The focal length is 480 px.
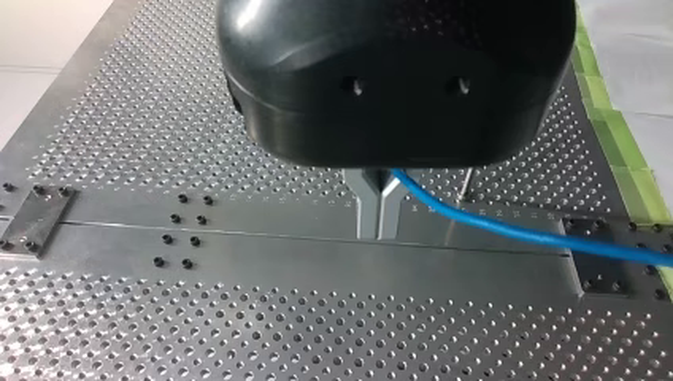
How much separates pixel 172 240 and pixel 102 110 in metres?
0.27

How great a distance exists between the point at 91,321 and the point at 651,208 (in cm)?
63.6

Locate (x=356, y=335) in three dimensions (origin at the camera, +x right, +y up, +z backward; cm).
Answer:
(1.4, -12.6, -46.8)

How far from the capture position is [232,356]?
45.8 centimetres

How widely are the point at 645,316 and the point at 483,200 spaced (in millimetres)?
204

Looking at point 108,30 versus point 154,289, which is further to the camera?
point 108,30

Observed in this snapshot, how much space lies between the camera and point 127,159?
2.028 ft

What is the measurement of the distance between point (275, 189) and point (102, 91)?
0.33m

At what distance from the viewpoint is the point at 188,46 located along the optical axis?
78.6cm

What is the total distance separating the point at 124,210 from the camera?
56.4 centimetres

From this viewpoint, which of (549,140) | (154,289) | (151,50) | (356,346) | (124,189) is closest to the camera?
(356,346)

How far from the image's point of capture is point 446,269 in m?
0.52

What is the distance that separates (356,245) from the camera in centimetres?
53.9

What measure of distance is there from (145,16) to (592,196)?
765mm

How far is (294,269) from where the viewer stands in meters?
0.52

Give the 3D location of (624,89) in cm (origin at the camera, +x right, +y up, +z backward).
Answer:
(43.1, 17.7, -73.8)

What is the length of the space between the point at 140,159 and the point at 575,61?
2.222 feet

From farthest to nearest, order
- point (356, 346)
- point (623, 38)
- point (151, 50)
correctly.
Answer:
point (623, 38) > point (151, 50) > point (356, 346)

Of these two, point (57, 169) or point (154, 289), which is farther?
point (57, 169)

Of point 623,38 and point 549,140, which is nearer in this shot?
point 549,140

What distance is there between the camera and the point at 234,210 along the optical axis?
568mm

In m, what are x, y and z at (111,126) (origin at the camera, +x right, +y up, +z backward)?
(-0.313, 0.108, -0.659)

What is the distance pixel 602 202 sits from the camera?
58.7cm
